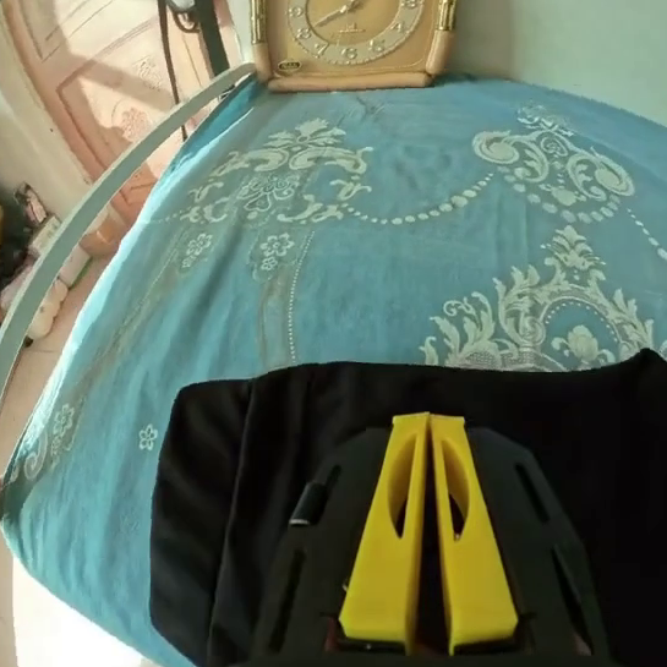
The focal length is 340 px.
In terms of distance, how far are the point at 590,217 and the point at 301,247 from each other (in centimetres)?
45.3

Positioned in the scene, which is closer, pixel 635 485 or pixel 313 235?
pixel 635 485

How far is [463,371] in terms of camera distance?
1.023 ft

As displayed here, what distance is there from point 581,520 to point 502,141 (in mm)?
674

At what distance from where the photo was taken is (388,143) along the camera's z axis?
0.631 metres

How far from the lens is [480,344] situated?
1.217 ft

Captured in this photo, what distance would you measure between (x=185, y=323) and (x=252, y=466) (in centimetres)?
27.3

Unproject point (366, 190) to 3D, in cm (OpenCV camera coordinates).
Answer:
(4.3, -23.7, 56.1)

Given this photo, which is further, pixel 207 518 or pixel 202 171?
pixel 202 171

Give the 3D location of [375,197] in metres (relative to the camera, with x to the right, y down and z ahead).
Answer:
(0.056, -0.219, 0.546)

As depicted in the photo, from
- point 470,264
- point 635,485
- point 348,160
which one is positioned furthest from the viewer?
point 348,160

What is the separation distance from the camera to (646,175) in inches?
19.50

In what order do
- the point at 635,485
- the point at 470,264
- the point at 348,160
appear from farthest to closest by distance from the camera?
1. the point at 348,160
2. the point at 470,264
3. the point at 635,485

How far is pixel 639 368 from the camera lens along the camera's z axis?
0.277 m

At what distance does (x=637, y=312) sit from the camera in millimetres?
349

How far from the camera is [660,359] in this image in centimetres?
27.3

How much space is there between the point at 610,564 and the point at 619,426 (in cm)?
14.3

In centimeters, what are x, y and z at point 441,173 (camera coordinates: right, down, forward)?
(16.4, -28.2, 55.5)

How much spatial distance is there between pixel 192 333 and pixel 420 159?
0.466 meters

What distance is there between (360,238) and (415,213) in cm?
9.2

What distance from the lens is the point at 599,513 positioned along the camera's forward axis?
8.66 inches

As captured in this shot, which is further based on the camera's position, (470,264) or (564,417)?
(470,264)

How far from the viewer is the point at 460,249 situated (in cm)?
45.4
